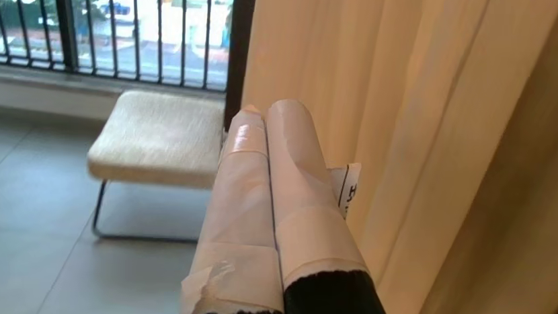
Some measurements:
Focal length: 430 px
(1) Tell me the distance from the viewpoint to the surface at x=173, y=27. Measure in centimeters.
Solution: 224.1 cm.
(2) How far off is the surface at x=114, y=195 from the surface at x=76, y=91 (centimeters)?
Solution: I'd say 70.2 cm.
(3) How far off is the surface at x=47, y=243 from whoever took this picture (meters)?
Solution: The camera is 1.758 m from the surface at x=47, y=243.
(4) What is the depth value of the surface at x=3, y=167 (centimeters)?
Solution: The camera is 205.9 cm from the surface at x=3, y=167.
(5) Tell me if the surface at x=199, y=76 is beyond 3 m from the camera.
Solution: no
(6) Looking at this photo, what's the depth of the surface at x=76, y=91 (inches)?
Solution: Depth: 90.5 in.
